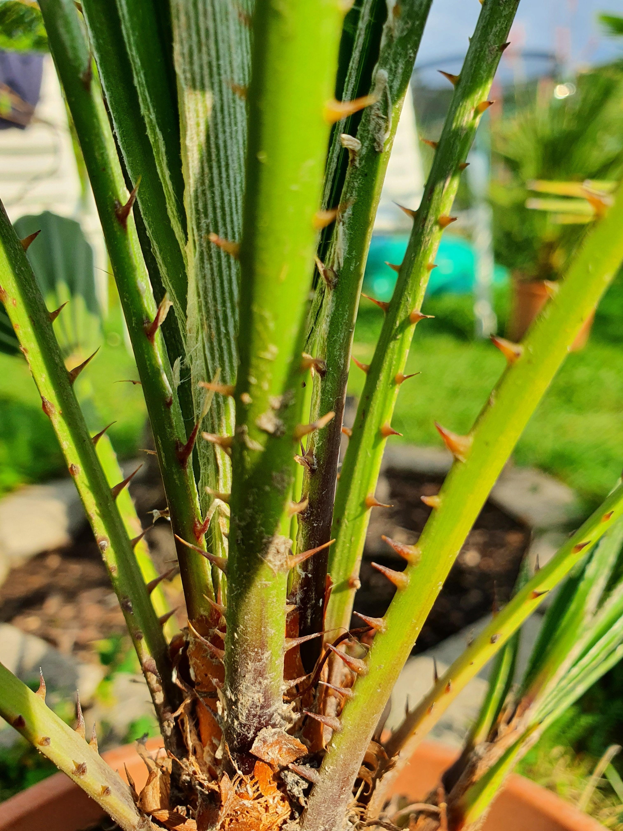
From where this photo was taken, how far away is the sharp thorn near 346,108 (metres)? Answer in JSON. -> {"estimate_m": 0.192}
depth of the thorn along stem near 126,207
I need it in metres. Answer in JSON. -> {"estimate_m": 0.230}
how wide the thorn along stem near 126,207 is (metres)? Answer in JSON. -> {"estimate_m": 0.005}
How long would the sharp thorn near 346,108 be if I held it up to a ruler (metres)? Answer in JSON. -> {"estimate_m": 0.013}
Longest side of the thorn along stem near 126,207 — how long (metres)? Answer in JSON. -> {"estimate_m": 0.014}
